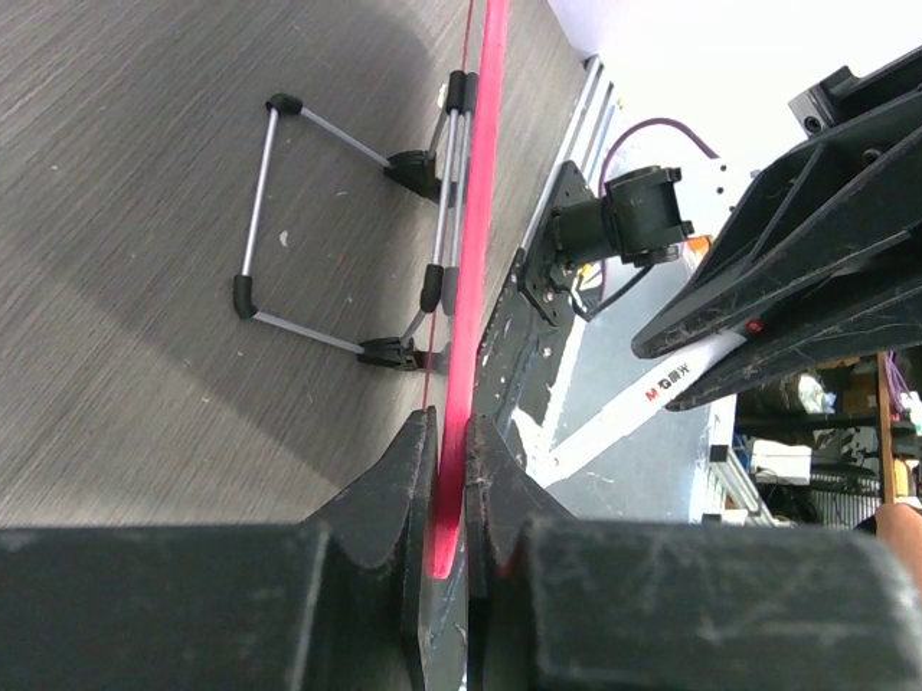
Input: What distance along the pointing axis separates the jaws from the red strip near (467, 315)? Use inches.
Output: 0.7
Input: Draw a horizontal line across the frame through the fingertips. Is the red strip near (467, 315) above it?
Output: yes
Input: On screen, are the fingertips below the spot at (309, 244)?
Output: yes
